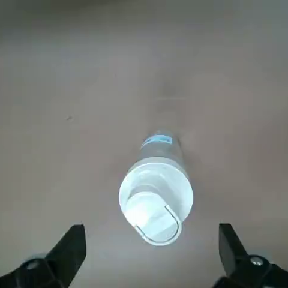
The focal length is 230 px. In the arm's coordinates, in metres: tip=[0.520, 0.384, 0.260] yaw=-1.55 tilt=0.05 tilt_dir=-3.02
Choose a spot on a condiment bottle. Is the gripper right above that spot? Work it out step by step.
Condiment bottle: at (156, 198)
Where the gripper would land: (154, 226)
Error right in the image ≈ 0.001 m
Error up in the image ≈ 0.020 m
Image right, in the arm's axes = (cos(yaw), sin(yaw)) = (cos(-1.55), sin(-1.55)) = (0.021, -1.000)
Image up, in the arm's axes = (-sin(yaw), cos(yaw)) = (1.000, 0.021)
Move = error right · image right + error up · image up = 0.001 · (0.021, -1.000) + 0.020 · (1.000, 0.021) = (0.020, -0.001) m
New position = tip + move = (0.520, 0.384) + (0.020, -0.001) = (0.540, 0.383) m
Length of the move = √(0.020² + (-0.001)²) = 0.02002 m
Lined up (within 0.02 m)? 0.02002 ≥ 0.02, so no
